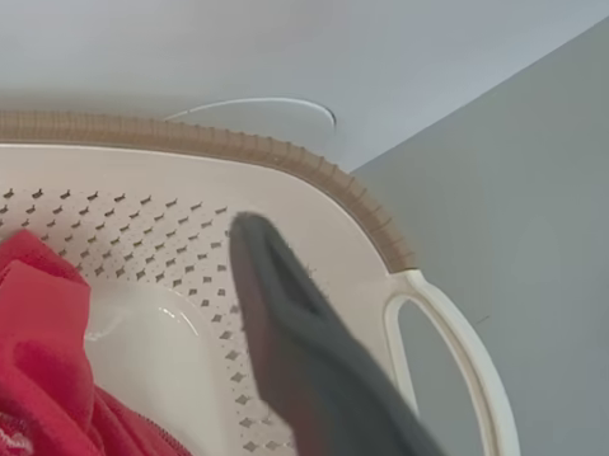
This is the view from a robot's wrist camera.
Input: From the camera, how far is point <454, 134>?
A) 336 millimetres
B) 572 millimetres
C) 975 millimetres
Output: B) 572 millimetres
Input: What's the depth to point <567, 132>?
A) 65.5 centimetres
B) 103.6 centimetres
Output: A) 65.5 centimetres
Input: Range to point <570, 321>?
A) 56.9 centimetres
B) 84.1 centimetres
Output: A) 56.9 centimetres
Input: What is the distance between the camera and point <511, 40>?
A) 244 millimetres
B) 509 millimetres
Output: A) 244 millimetres
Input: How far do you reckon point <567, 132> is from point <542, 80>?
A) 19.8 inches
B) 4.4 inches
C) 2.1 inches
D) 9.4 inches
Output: C) 2.1 inches
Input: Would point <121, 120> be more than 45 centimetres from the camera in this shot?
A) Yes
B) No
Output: B) No
